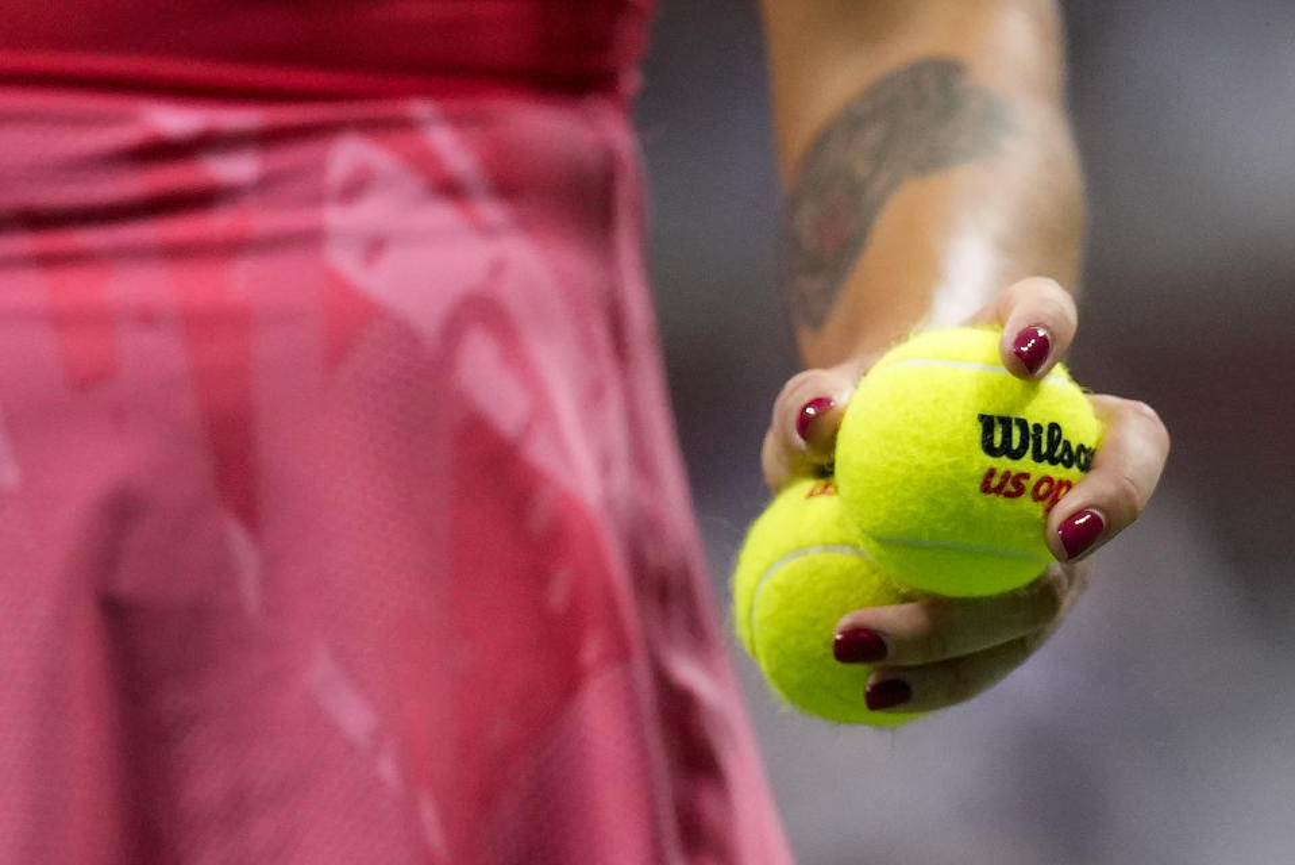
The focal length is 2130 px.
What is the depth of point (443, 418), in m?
0.518
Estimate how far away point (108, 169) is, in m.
0.510
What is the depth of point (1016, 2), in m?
0.714
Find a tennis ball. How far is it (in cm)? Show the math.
Location: (959, 462)
Opposite edges: (935, 592), (986, 330)
Span in the image = sqrt((986 - 935)^2 + (592 - 330)^2) = 267 px
Real span: about 6.7 cm
Distance = focal length * real span / span in the image = 2130 * 6.7 / 267 = 53.4 cm
